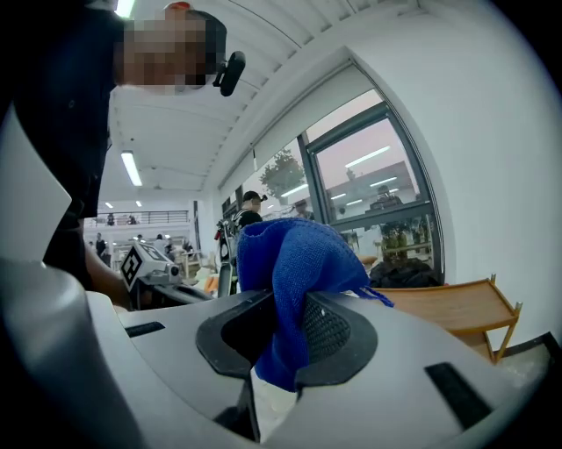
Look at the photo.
**Question:** Depth reading at the surface at (192, 131)?
[A] 2.3 m
[B] 1.6 m
**Answer:** B

**Question:** What's the camera depth reading for the surface at (342, 241)?
[A] 0.1 m
[B] 0.9 m
[C] 0.4 m
[D] 0.2 m
**Answer:** A

**Question:** camera-to-surface at (263, 125) minus camera-to-surface at (383, 281)?
[A] 0.3 m
[B] 0.9 m
[C] 0.2 m
[D] 0.5 m
**Answer:** B

**Question:** How far is the surface at (263, 125) located from the surface at (383, 281)?
[A] 0.5 m
[B] 2.2 m
[C] 1.0 m
**Answer:** B

